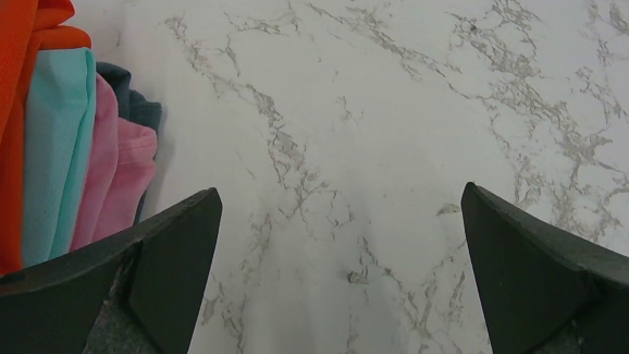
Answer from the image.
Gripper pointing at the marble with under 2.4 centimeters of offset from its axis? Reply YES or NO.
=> NO
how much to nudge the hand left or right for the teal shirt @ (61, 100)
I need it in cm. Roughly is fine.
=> 12 centimeters to the left
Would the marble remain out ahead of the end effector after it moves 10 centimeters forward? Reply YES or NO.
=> YES
